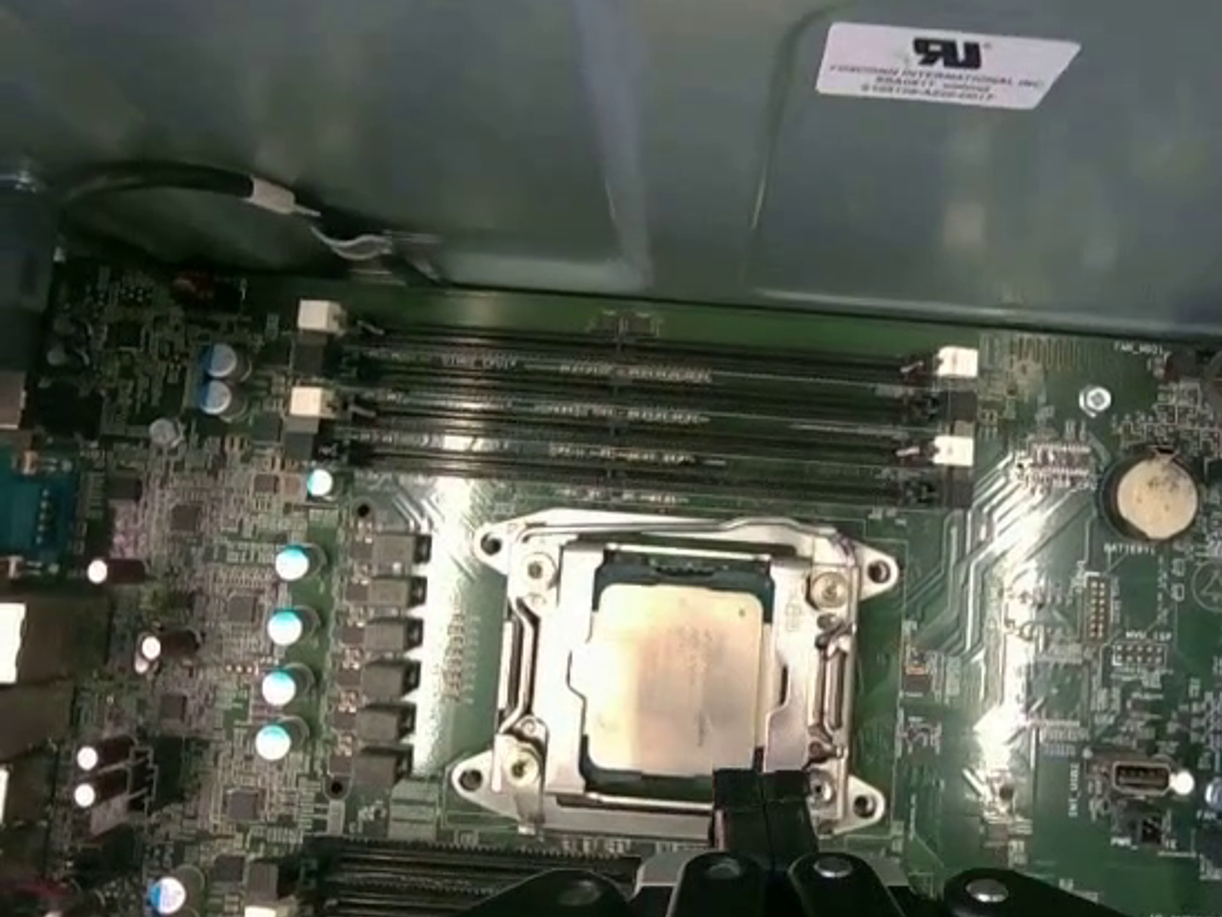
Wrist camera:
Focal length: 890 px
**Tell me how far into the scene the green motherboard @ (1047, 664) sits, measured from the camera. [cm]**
21.4

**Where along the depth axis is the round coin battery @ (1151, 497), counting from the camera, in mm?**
212

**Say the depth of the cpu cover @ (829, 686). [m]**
0.206

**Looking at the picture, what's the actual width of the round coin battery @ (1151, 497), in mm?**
23

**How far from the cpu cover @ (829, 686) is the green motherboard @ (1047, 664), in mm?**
55

